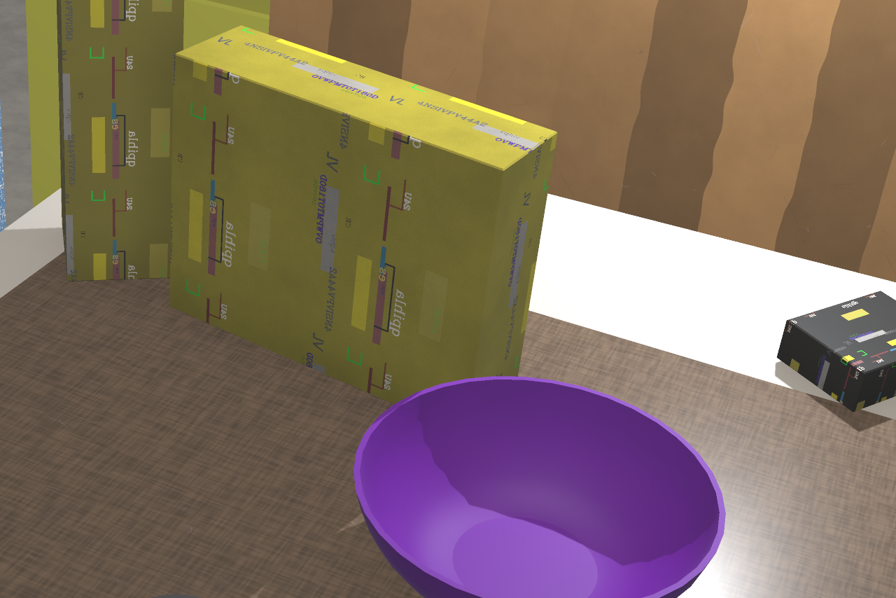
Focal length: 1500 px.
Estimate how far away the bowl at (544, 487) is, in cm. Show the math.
True size ≈ 17.7 cm
Edge pixels: (355, 487), (719, 487)
Size in pixels = 719 − 355 = 364 px
Distance = focal length × true size ÷ size in pixels = 1500 × 17.7 ÷ 364 = 72.9 cm
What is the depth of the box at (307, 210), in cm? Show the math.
True size ≈ 21.8 cm
Edge pixels: (172, 165), (532, 287)
Size in pixels = √((532 − 172)² + (287 − 165)²) = 380 px
Distance = focal length × true size ÷ size in pixels = 1500 × 21.8 ÷ 380 = 86.1 cm
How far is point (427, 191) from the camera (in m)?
0.781
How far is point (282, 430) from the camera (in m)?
0.822
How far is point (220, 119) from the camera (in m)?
0.833
